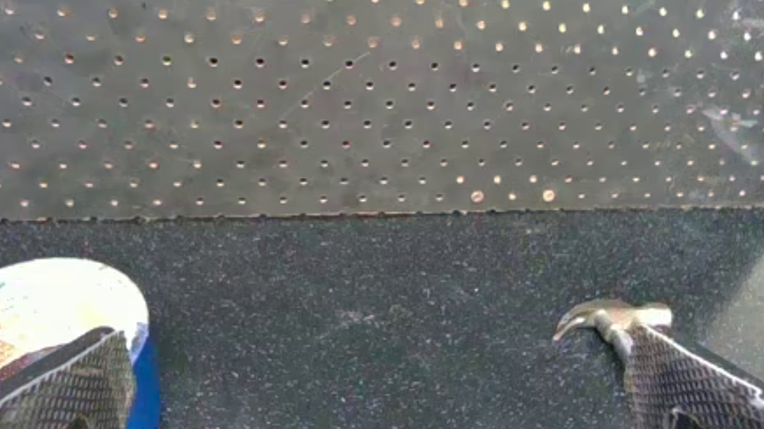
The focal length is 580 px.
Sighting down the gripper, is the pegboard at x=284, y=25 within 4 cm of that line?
no
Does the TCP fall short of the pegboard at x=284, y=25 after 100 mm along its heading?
yes
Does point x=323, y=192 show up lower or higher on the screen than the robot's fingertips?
higher
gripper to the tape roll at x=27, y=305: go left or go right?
left
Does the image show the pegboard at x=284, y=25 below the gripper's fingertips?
no
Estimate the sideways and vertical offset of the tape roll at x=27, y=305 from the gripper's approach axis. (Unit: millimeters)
161 left / 105 down
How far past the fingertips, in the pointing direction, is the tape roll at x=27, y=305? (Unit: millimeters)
118
